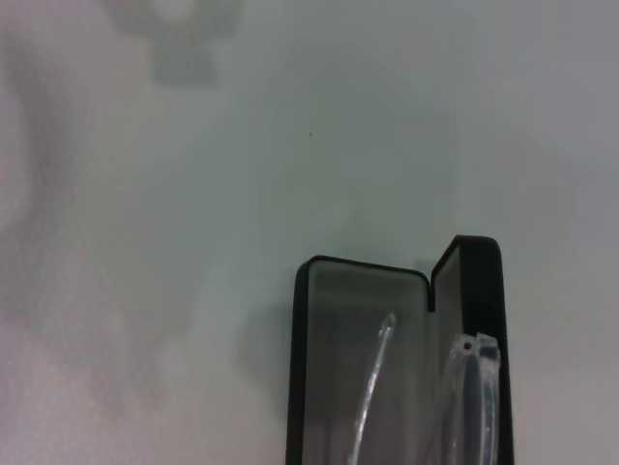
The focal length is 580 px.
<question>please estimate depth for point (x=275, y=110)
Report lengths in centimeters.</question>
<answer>Maybe 29.7 centimeters.</answer>
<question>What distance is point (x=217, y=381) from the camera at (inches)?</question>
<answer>Around 10.0 inches.</answer>
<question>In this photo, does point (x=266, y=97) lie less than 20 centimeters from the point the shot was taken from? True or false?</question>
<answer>False</answer>
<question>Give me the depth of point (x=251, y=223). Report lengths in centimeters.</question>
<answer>The camera is 27.7 centimeters from point (x=251, y=223).</answer>
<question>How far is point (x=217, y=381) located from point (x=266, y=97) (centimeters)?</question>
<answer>approx 14.1 centimeters</answer>
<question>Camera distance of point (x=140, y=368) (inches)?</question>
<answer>Around 9.6 inches.</answer>
